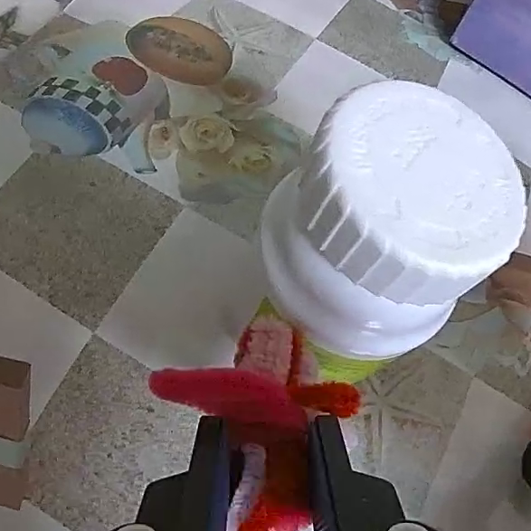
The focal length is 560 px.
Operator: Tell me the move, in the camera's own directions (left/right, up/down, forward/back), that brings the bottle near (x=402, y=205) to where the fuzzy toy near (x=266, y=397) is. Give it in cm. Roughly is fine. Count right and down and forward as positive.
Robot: -3, +4, +1
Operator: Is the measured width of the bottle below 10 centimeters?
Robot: yes
